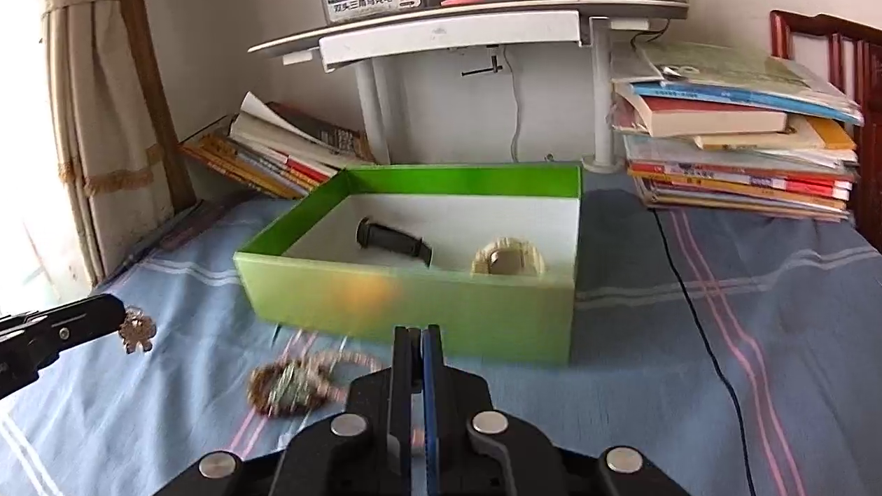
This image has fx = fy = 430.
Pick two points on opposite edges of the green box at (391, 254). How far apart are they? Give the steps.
Actual size: about 29.3 cm
Edges: (245, 246), (575, 265)
Size in pixels = sqrt((575 - 245)^2 + (265 - 246)^2) = 331 px
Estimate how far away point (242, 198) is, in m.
0.674
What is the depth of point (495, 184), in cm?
45.0
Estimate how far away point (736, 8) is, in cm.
47.3
